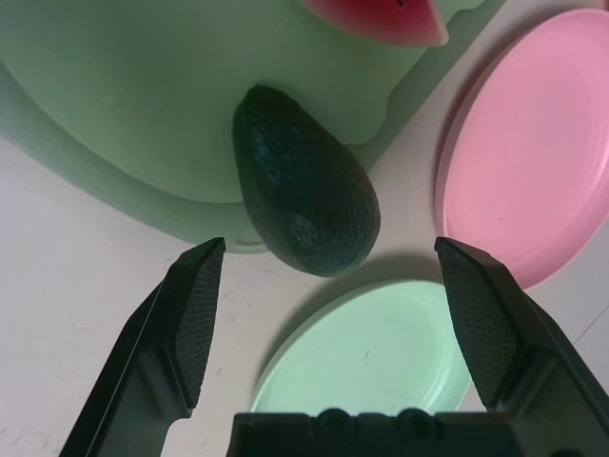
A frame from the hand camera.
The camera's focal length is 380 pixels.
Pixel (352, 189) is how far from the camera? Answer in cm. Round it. about 16 cm
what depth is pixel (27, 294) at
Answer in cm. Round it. about 17 cm
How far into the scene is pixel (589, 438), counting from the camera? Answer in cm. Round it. about 6 cm
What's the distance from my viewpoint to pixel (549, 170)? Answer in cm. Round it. about 26 cm
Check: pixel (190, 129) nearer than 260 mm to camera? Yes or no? yes
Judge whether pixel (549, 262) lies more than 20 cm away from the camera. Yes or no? yes
